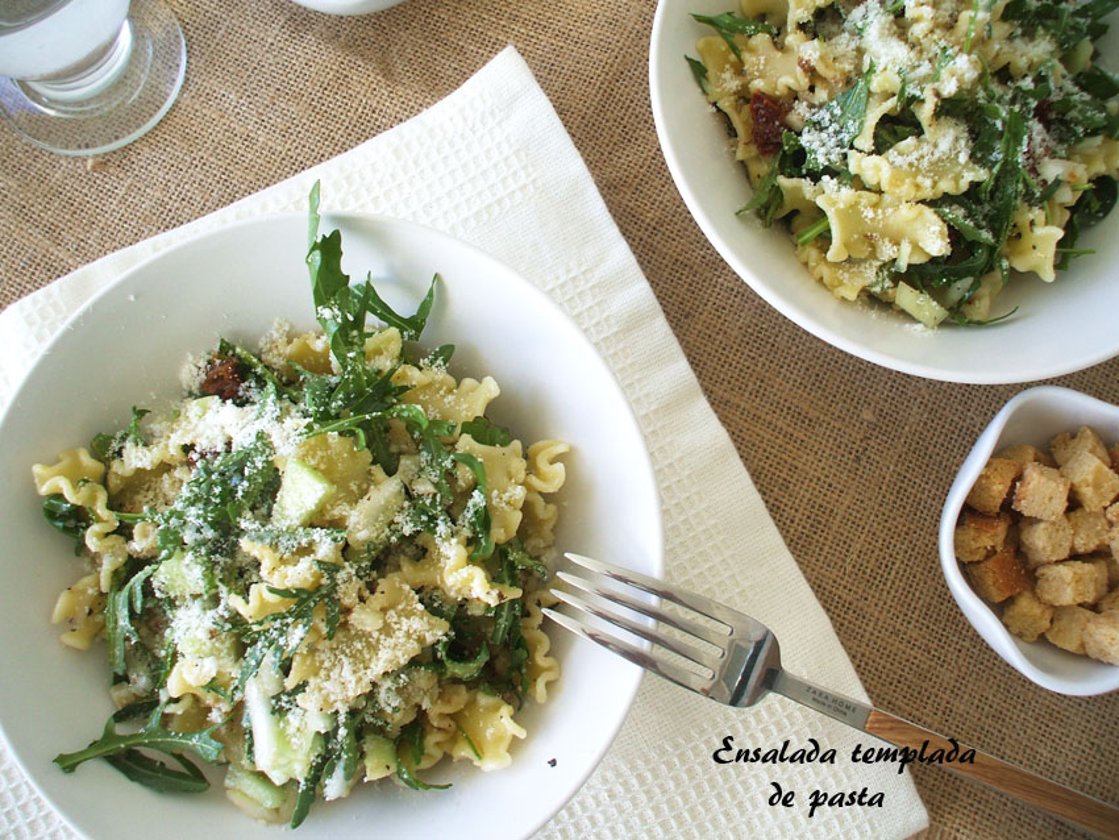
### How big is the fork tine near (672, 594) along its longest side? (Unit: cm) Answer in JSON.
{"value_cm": 6.0}

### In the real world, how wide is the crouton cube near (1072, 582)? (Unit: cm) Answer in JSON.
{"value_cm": 1.4}

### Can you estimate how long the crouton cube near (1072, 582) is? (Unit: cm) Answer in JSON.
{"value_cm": 2.2}

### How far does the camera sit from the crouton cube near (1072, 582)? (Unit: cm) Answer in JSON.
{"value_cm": 40.8}

